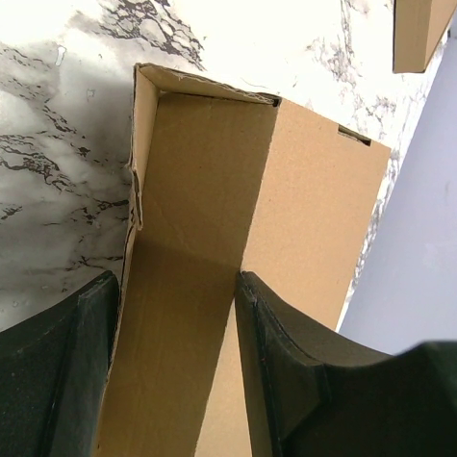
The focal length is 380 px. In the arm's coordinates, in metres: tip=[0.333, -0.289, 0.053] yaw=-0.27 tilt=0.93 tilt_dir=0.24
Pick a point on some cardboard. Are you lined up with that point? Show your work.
Cardboard: pixel (422, 17)
Where the gripper would land if lowered straight down: (124, 254)
Error right in the image ≈ 0.373 m
Error up in the image ≈ 0.105 m
Image right, in the arm's axes = (cos(yaw), sin(yaw)) = (cos(-0.27), sin(-0.27)) = (0.964, -0.267)
Image up, in the arm's axes = (-sin(yaw), cos(yaw)) = (0.267, 0.964)
Move = error right * image right + error up * image up = 0.373 * (0.964, -0.267) + 0.105 * (0.267, 0.964) = (0.388, 0.002) m
Goal = tip + move = (0.333, -0.289) + (0.388, 0.002) = (0.721, -0.287) m
Length of the move = sqrt(0.388^2 + 0.002^2) = 0.388 m
Lined up (within 0.02 m)? 0.388 >= 0.02, so no
